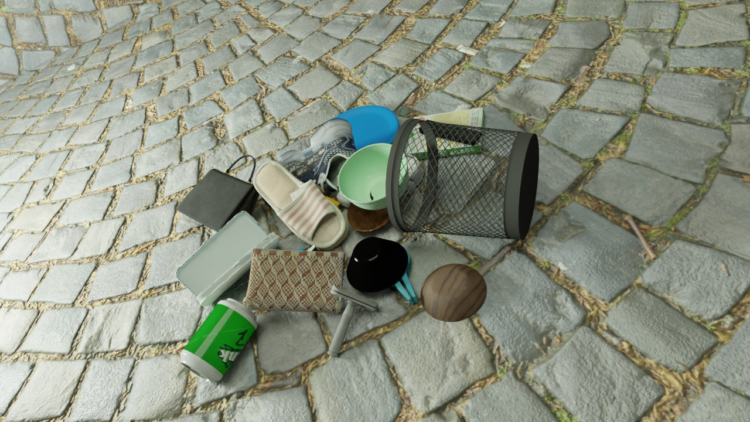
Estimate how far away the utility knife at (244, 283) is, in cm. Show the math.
Edge pixels: (224, 296), (300, 247)
Real size across the view ≈ 18.8 cm
Apparent size = √((300 - 224)² + (296 - 247)²) = 90 px
Focal length ≈ 540 px
Distance = focal length × real size / apparent size = 540 × 18.8 / 90 = 112.8 cm
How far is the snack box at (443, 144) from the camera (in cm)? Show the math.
Edge pixels: (411, 134), (483, 126)
Real size across the view ≈ 16.6 cm
Apparent size = √((483 - 411)² + (134 - 126)²) = 72 px
Distance = focal length × real size / apparent size = 540 × 16.6 / 72 = 124.5 cm
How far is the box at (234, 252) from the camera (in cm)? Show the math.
Edge pixels: (189, 289), (261, 226)
Real size across the view ≈ 19.9 cm
Apparent size = √((261 - 189)² + (289 - 226)²) = 96 px
Distance = focal length × real size / apparent size = 540 × 19.9 / 96 = 111.9 cm
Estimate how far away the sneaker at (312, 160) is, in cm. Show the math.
Edge pixels: (336, 118), (303, 182)
Real size across the view ≈ 16.3 cm
Apparent size = √((336 - 303)² + (182 - 118)²) = 72 px
Distance = focal length × real size / apparent size = 540 × 16.3 / 72 = 122.2 cm
